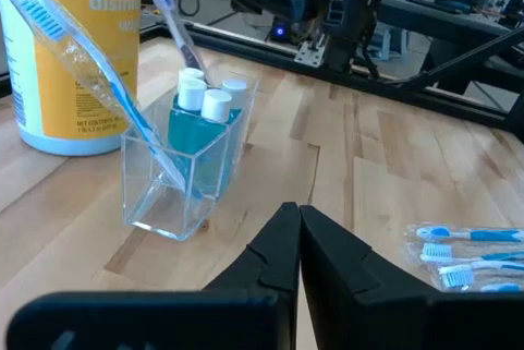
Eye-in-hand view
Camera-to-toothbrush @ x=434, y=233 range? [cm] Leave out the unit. 34.1
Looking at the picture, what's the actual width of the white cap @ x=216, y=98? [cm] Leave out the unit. 2.3
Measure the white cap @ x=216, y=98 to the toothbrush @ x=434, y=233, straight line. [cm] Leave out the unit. 24.3
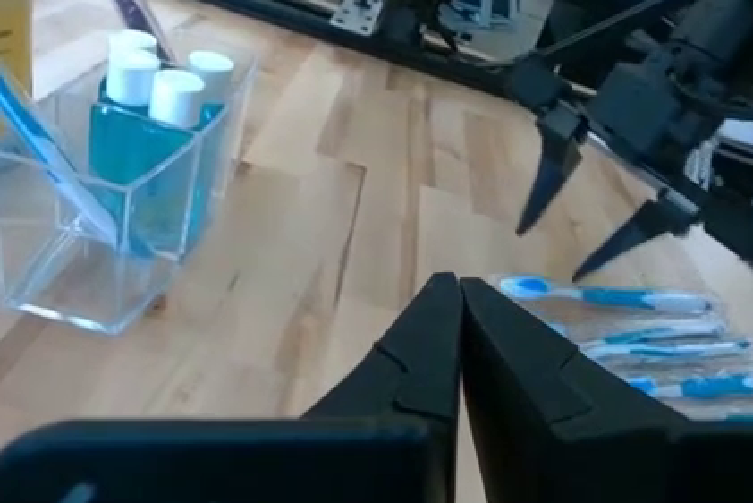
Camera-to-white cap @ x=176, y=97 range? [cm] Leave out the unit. 26.4
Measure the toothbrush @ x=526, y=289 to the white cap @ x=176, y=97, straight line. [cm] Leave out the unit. 23.9
